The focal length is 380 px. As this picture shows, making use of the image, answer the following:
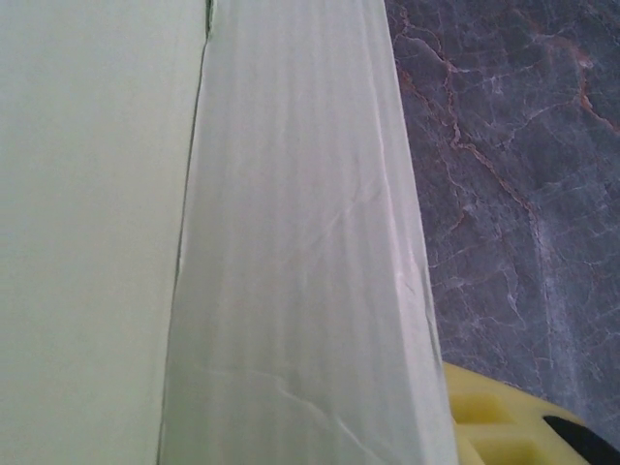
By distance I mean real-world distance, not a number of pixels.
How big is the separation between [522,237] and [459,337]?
0.053m

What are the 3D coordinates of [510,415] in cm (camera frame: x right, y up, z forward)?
(3.4, -3.0, 6.3)

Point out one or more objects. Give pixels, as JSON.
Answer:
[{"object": "card", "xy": [291, 241]}]

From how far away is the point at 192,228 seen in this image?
0.050m

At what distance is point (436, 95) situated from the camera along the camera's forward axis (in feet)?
0.646

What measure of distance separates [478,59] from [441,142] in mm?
58

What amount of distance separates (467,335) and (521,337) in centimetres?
2.1

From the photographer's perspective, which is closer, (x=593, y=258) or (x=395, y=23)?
(x=593, y=258)

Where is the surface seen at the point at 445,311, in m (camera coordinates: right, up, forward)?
(0.057, -0.032, 0.156)

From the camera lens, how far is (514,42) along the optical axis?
0.204m

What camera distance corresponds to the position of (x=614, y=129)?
0.178 metres

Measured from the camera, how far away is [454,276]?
0.161 metres

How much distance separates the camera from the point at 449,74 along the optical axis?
20.1cm

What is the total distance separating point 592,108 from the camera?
0.183 m

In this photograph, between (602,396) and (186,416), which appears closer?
(186,416)

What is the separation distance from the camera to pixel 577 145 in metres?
0.177

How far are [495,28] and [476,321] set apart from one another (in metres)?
0.163

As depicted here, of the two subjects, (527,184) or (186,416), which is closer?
(186,416)
